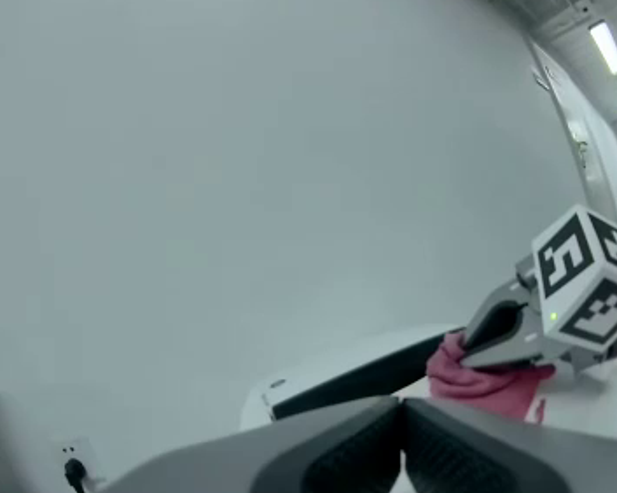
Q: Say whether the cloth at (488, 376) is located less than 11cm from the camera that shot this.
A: no
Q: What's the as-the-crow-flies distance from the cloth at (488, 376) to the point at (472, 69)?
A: approx. 131.4cm
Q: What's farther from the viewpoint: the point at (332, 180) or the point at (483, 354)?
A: the point at (332, 180)
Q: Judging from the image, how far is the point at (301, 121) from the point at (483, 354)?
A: approx. 58.0cm
